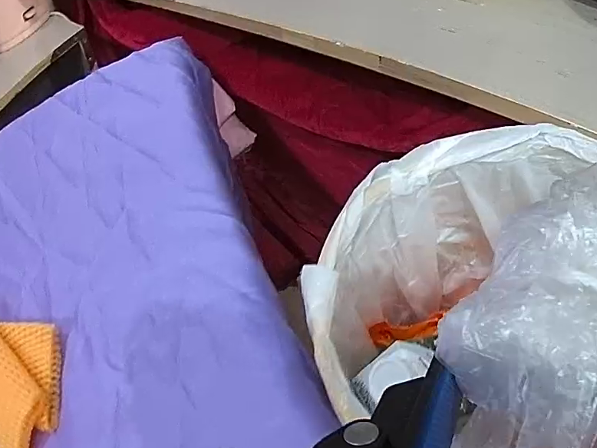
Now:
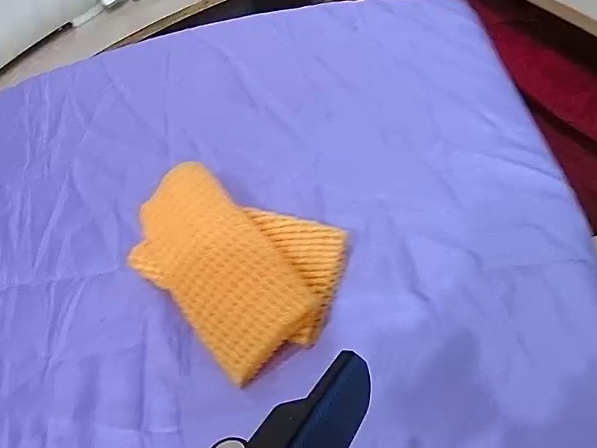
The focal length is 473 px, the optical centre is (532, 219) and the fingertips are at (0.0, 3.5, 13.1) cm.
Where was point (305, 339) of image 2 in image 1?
[46, 425]
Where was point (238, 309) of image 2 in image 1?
[0, 413]
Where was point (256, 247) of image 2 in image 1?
[3, 356]
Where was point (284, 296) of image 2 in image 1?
[19, 395]
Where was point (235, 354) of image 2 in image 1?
out of view
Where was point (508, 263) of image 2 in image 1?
[175, 316]
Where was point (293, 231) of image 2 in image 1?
[24, 336]
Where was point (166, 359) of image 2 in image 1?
out of view
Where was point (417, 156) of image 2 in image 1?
[112, 229]
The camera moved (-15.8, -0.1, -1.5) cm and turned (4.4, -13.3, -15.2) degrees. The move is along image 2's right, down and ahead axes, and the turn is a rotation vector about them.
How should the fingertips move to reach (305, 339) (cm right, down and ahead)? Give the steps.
Match in image 1: (46, 425)
Lens distortion: too large to triangulate
Depth by eye ≈ 21.7 cm
Right of the camera ≈ -11.7 cm
Down from the camera ≈ 6.1 cm
Offset = (right, down, depth) - fingertips = (-11.7, 6.1, 21.7) - (0.0, 3.5, 13.1) = (-11.7, 2.6, 8.6) cm
Between the fingers? no
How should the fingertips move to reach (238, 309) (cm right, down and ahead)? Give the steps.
Match in image 1: (0, 413)
Lens distortion: too large to triangulate
Depth by eye ≈ 19.9 cm
Right of the camera ≈ -14.6 cm
Down from the camera ≈ 4.5 cm
Offset = (right, down, depth) - fingertips = (-14.6, 4.5, 19.9) - (0.0, 3.5, 13.1) = (-14.6, 1.0, 6.8) cm
Between the fingers? no
